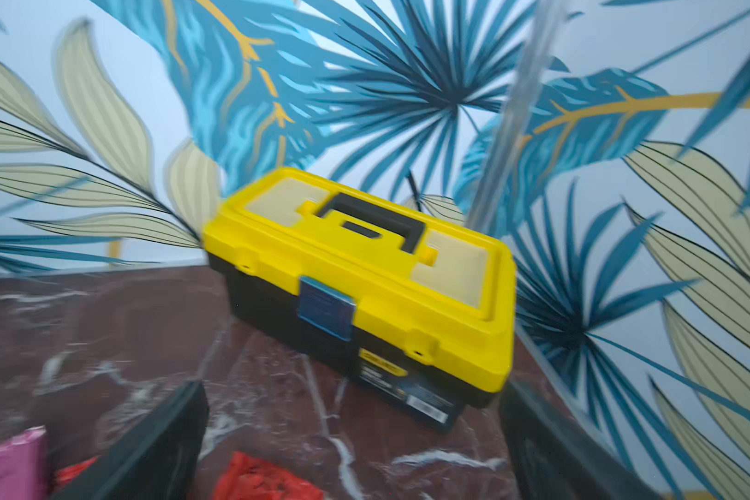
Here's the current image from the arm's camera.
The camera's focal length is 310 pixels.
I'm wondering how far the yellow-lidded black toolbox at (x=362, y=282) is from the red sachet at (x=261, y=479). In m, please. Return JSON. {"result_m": 0.201}
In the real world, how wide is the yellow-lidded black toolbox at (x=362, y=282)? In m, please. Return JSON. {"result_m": 0.215}
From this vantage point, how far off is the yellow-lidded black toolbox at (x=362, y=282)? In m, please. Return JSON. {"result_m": 0.306}
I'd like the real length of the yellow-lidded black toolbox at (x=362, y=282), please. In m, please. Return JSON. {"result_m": 0.344}
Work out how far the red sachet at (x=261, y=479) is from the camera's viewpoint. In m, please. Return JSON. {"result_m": 0.300}
